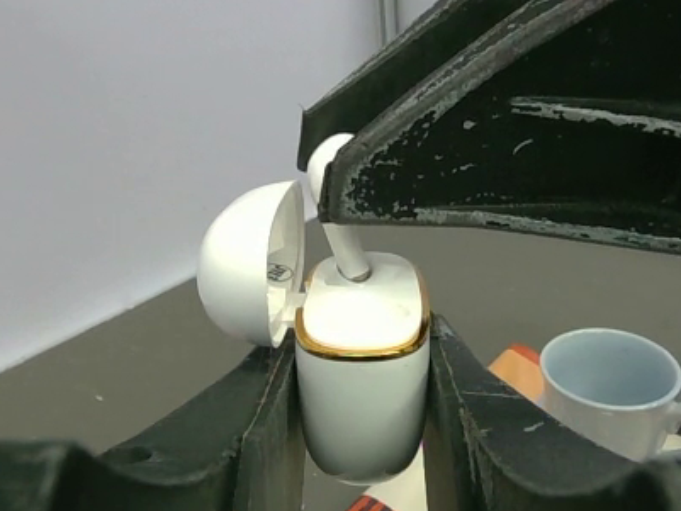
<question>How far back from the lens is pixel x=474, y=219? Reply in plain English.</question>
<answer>It's 4.9 inches away.</answer>
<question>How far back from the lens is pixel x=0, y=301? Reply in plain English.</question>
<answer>It's 26.3 inches away.</answer>
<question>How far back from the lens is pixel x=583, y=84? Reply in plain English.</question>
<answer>It's 4.6 inches away.</answer>
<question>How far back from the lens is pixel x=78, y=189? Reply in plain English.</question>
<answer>It's 27.5 inches away.</answer>
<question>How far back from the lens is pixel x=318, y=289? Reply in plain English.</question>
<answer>It's 4.8 inches away.</answer>
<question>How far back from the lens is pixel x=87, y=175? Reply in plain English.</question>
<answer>It's 27.6 inches away.</answer>
